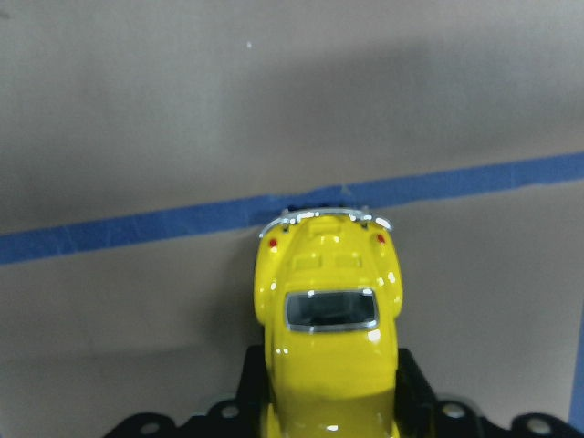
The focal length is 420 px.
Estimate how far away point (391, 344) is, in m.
0.129
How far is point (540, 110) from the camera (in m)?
0.144
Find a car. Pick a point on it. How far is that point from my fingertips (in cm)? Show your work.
Where the fingertips would meet: at (327, 372), depth ≈ 16.0 cm
Car: at (327, 280), depth ≈ 13.0 cm
Ahead = object depth - fingertip depth = 13.0 - 16.0 = -3.0 cm
Right of the fingertips ≈ -0.2 cm
Down from the fingertips ≈ -3.9 cm
Total distance = sqrt(ahead^2 + right^2 + down^2) = sqrt((-3.0)^2 + (-0.2)^2 + (-3.9)^2) = 4.9 cm
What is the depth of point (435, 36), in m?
0.132
